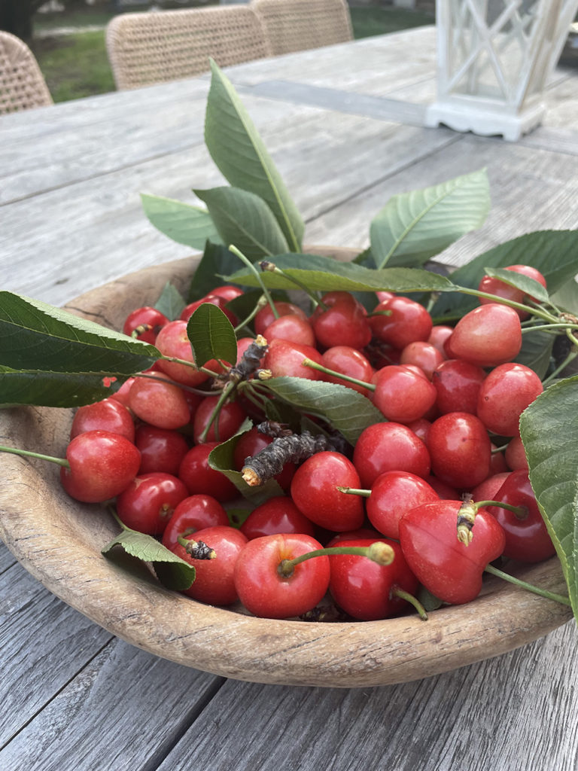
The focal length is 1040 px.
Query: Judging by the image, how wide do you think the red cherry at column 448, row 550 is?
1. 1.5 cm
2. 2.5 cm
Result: 2.
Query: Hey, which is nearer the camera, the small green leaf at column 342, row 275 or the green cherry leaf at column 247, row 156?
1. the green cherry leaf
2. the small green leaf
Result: 2.
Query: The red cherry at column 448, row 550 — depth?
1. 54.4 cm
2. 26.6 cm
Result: 2.
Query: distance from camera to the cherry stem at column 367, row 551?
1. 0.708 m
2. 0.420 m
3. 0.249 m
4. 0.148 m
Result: 3.
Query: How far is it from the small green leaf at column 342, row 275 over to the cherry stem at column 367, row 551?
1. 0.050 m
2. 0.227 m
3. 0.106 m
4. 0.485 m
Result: 3.
